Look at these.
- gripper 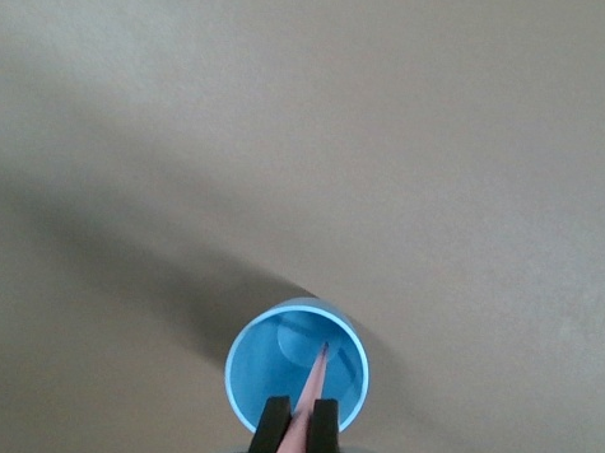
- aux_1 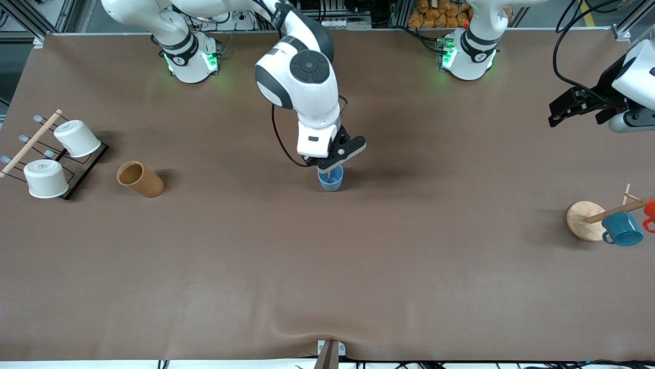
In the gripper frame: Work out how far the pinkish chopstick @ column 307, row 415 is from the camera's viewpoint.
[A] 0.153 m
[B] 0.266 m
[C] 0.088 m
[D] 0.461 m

[A] 0.153 m

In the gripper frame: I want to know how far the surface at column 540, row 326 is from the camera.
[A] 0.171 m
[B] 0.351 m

[B] 0.351 m

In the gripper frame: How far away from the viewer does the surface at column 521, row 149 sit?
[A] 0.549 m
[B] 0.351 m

[B] 0.351 m

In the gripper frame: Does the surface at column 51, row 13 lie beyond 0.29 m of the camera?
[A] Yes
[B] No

[A] Yes

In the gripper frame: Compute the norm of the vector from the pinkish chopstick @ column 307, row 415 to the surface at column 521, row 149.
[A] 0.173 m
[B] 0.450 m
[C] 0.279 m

[C] 0.279 m

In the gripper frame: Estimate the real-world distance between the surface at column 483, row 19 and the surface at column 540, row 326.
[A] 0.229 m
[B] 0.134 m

[A] 0.229 m

